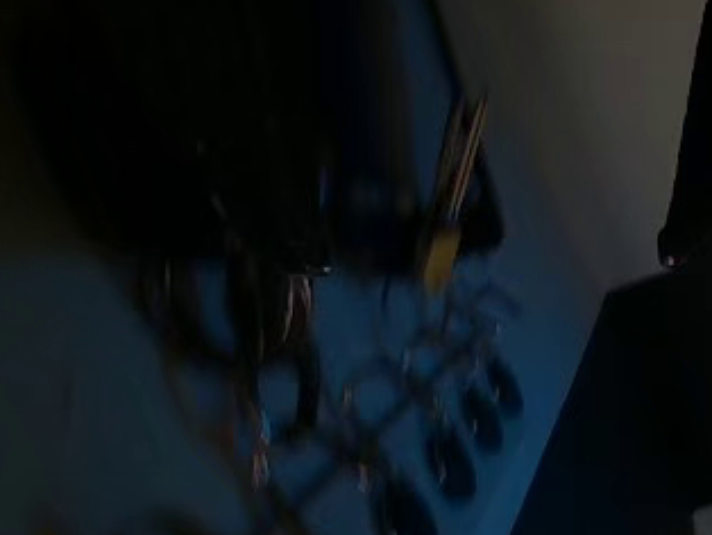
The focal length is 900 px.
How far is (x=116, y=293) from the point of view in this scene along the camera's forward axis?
0.133m

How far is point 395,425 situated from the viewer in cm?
22.0

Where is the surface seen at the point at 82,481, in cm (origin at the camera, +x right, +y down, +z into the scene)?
(-3.5, 2.7, 11.5)

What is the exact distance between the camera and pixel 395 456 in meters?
0.213

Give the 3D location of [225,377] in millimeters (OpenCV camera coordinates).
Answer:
(-22, 19, 153)

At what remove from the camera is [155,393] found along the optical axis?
0.133 metres

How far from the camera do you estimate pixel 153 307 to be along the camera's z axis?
14.0 centimetres

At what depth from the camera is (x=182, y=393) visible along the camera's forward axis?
13.9 cm

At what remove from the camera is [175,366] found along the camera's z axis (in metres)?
0.141

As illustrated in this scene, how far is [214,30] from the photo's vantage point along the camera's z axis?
0.248ft

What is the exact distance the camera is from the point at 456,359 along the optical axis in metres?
0.286
